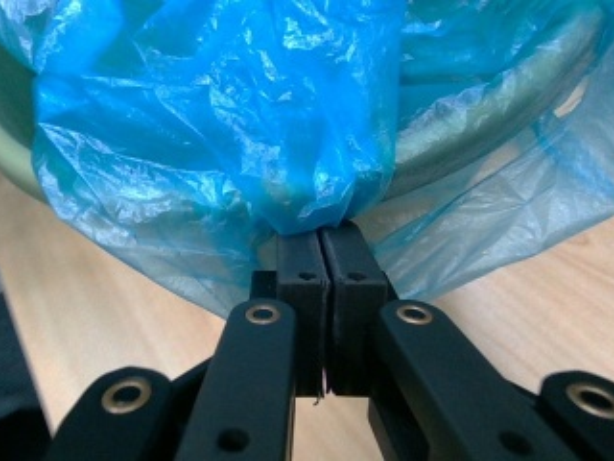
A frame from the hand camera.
is pixel (543, 412) more distant from the lens than pixel (338, 127)
Reply YES or NO.
=> NO
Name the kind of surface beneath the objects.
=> A light wood-grain surface.
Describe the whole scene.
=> A black two-fingered gripper reaches in from the bottom of the view, its jaws closed at a bunched part of a shiny, translucent blue plastic bag. The bag is draped over the rim of a rounded, pale green container. Light wood-grain surface shows beneath them, with a dark area at the lower left.
Pixel (238, 131) is how far from the camera? Reply in plain English.
=> The image puts pixel (238, 131) at a depth of 9.7cm.
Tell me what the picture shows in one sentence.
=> A black gripper has its jaws closed at a blue plastic bag that hangs over the rim of a pale green container.
Report the depth value at the bag at (250, 116). Reply in plain English.
=> The distance between the camera and the bag at (250, 116) comes out to 9.8cm.
